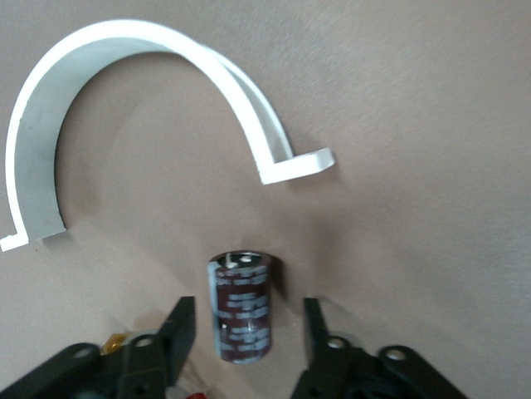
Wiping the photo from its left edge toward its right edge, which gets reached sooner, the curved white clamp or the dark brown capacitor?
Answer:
the curved white clamp
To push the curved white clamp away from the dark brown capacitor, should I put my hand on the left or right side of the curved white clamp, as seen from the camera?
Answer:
right
